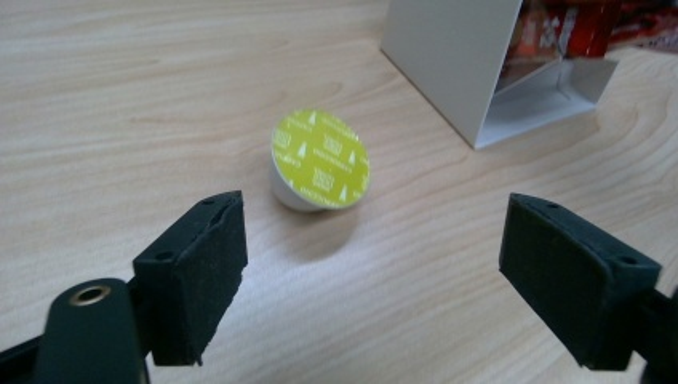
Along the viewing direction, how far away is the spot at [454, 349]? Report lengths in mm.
I'd say 155 millimetres.
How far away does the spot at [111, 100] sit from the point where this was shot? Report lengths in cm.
I'd say 21.7 centimetres.
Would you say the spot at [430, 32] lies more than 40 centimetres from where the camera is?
no
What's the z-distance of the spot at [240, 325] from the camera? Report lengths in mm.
Roughly 149 millimetres from the viewpoint.
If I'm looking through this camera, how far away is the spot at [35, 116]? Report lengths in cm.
Approximately 20.1 centimetres.
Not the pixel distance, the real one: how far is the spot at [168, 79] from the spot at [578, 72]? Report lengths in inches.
My estimate is 12.6 inches.
